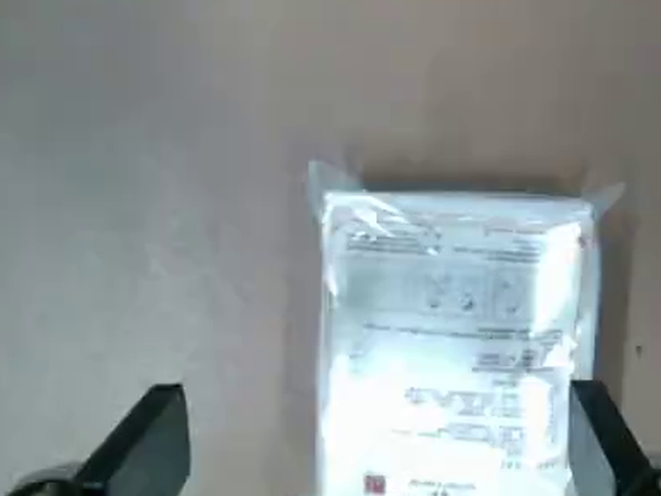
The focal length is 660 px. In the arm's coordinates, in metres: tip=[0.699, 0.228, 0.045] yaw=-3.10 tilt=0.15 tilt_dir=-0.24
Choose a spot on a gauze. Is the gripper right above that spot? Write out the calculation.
Gauze: at (452, 328)
Where the gripper would land: (401, 350)
Gap right in the picture ≈ 0.013 m
Gap up in the picture ≈ 0.007 m
Picture right, in the arm's axes = (cos(yaw), sin(yaw)) = (cos(-3.10), sin(-3.10)) = (-0.999, -0.042)
Picture up, in the arm's axes = (-sin(yaw), cos(yaw)) = (0.042, -0.999)
Move = gap right × picture right + gap up × picture up = 0.013 × (-0.999, -0.042) + 0.007 × (0.042, -0.999) = (-0.013, -0.008) m
Goal = tip + move = (0.699, 0.228) + (-0.013, -0.008) = (0.686, 0.220) m
Distance to move = √((-0.013)² + (-0.008)²) = 0.015 m
Lined up (within 0.02 m)? 0.015 < 0.02, so yes
